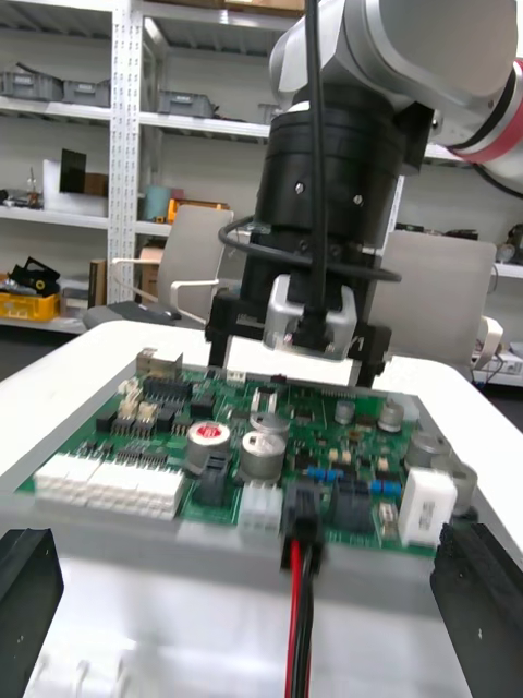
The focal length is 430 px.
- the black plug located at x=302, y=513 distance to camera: 5.6 inches
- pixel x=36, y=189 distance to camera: 101.3 inches
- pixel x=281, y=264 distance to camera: 10.2 inches
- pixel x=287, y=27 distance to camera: 81.7 inches
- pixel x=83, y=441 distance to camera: 7.6 inches
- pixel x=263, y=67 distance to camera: 97.7 inches
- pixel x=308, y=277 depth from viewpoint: 8.6 inches
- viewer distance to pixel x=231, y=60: 97.8 inches
